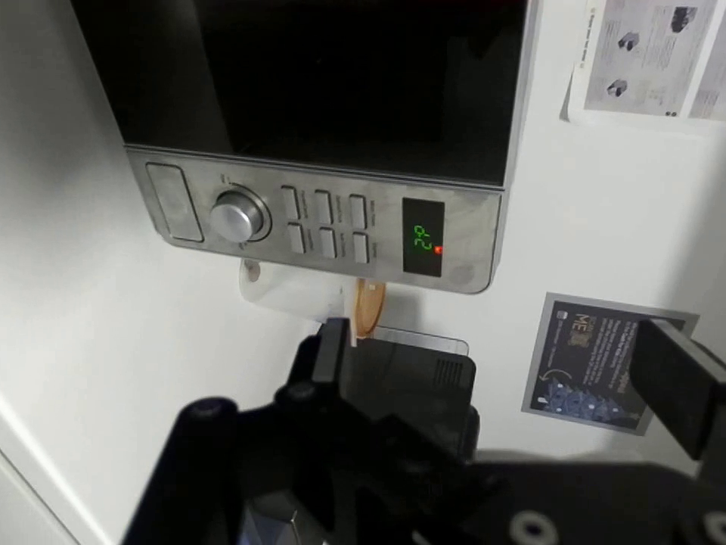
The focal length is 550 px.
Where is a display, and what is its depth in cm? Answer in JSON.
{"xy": [422, 213], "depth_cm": 31.2}
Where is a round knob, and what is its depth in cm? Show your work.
Position in the image: (237, 214)
Edges: (217, 199), (253, 234)
Apparent span = √((253 − 217)² + (234 − 199)²) = 50 px
Real span ≈ 3.1 cm
Depth = focal length × real span ÷ apparent span = 550 × 3.1 ÷ 50 = 34.1 cm
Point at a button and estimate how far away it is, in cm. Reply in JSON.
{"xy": [358, 203], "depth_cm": 32.4}
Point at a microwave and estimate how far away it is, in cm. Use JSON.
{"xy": [318, 114], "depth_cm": 29.4}
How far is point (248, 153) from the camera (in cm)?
32.3
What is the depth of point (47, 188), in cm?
32.8
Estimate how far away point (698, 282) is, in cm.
82.6
